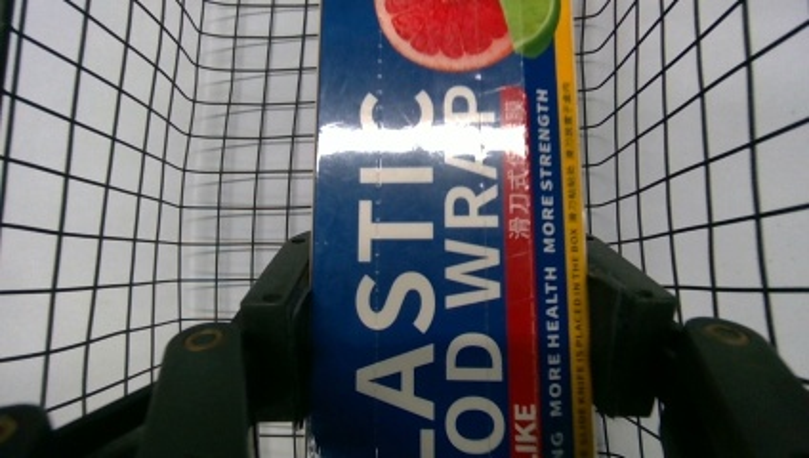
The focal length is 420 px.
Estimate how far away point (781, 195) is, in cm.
19.0
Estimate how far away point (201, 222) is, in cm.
25.3
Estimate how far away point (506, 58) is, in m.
0.065
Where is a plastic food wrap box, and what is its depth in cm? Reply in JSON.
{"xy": [451, 376], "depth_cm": 6.2}
